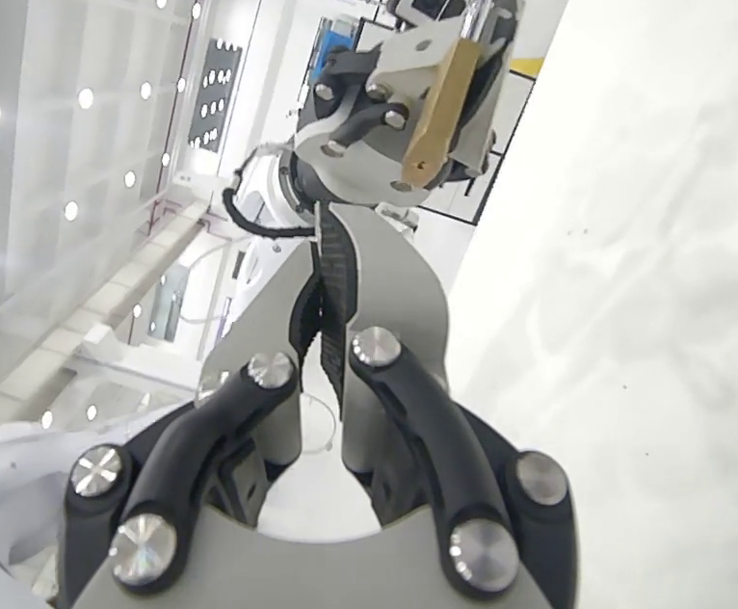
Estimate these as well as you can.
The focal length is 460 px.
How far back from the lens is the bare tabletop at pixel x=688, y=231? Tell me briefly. Looking through the camera, the bare tabletop at pixel x=688, y=231 is about 311mm away.
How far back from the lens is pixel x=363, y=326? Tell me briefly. Looking through the camera, pixel x=363, y=326 is about 104mm away.
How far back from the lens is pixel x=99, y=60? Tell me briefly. Looking through the camera, pixel x=99, y=60 is about 4845mm away.
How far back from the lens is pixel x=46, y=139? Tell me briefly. Looking through the camera, pixel x=46, y=139 is about 4475mm away.
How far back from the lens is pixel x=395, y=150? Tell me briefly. Looking through the camera, pixel x=395, y=150 is about 233mm away.
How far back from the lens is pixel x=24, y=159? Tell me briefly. Looking through the camera, pixel x=24, y=159 is about 4234mm away.
